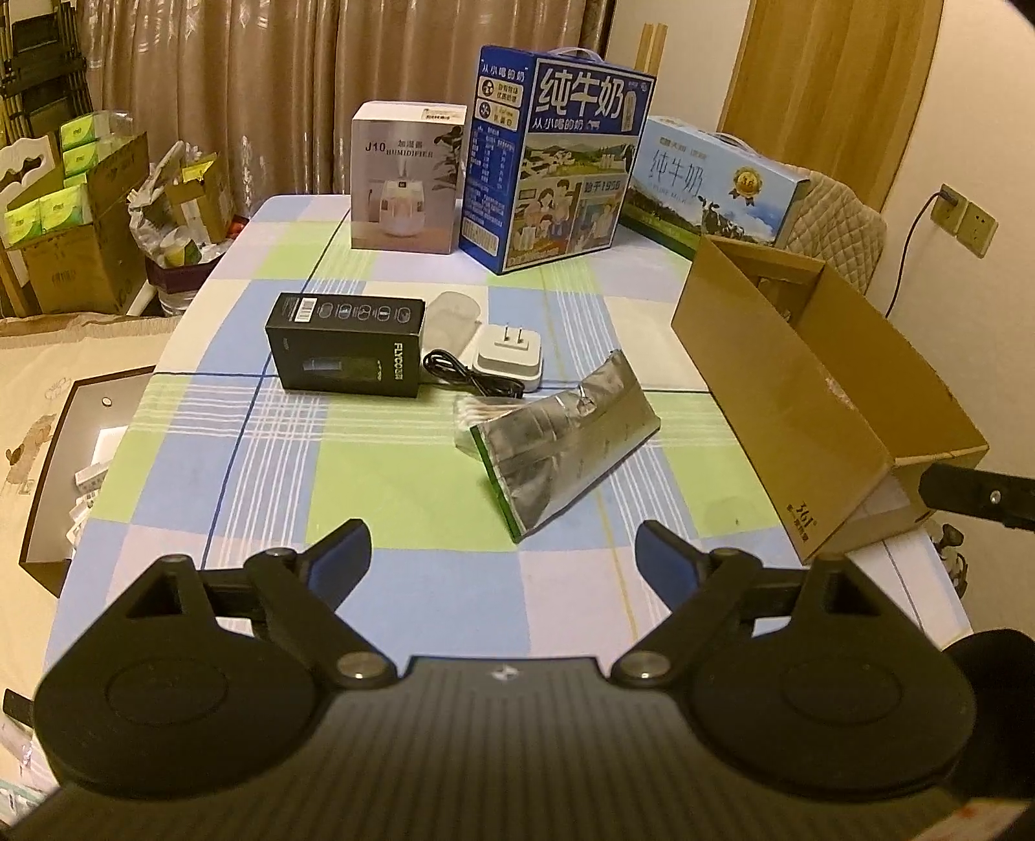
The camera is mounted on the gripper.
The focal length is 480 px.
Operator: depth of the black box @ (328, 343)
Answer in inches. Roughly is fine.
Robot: 14 inches, roughly.
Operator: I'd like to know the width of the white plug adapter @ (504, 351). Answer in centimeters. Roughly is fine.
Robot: About 6 centimeters.
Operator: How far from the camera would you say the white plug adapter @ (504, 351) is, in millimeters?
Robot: Estimated at 440 millimeters.
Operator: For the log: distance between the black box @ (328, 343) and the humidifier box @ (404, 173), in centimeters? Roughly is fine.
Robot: About 28 centimeters.
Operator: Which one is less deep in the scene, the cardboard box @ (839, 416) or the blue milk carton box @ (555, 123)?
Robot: That would be the cardboard box.
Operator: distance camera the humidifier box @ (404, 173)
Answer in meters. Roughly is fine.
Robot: Close to 0.53 meters.
